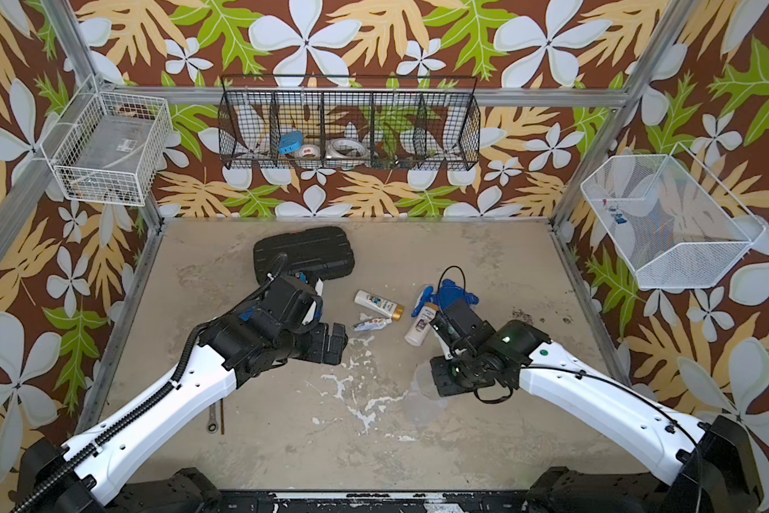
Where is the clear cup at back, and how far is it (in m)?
(405, 250), 1.149 m
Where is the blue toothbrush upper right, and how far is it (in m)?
(426, 296), 1.056 m
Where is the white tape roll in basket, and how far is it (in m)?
(344, 145), 1.003 m
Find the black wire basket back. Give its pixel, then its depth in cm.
(390, 123), 99.3 cm
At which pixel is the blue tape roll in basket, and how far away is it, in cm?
(291, 141), 97.8 cm
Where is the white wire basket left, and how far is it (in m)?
(110, 147), 0.871 m
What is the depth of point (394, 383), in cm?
92.5
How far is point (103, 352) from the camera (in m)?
1.02
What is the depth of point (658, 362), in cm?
88.2
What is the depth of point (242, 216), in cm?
127.5
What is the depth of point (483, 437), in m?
0.85
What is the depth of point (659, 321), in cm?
87.7
